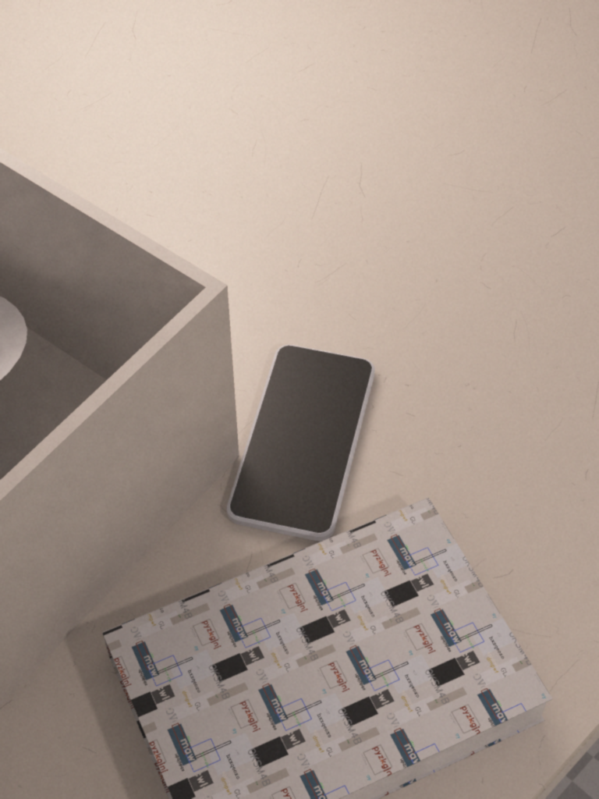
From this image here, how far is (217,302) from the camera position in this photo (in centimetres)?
73.7

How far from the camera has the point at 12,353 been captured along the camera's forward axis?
0.795 meters

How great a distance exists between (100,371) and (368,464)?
19.1cm

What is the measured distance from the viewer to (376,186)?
1016 mm

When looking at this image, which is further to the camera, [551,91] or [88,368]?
[551,91]

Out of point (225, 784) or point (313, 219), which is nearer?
point (225, 784)

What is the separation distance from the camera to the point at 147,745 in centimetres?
75.9

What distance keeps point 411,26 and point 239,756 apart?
0.654 meters

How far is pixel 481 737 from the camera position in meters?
0.745

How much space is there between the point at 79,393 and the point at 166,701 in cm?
24.3

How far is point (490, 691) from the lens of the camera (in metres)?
0.745

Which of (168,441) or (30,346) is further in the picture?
(30,346)

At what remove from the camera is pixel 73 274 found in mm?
830

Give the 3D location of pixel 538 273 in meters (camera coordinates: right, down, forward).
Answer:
(0.171, -0.090, 0.965)

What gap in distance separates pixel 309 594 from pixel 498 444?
18.0cm

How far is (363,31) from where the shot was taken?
44.11 inches

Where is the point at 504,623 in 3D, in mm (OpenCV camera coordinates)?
(117, 128, 769)
